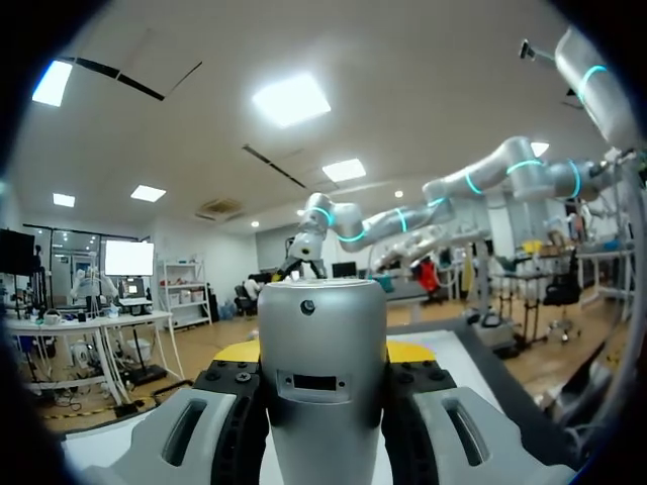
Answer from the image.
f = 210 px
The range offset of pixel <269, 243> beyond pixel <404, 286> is three hundred forty-five centimetres.
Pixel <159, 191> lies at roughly two hundred seventy-four centimetres from the camera.
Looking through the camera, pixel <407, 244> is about one hundred seventy-two centimetres away.
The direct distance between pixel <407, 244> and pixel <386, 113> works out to one hundred fifty-four centimetres.
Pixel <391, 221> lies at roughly seventy-five centimetres from the camera.
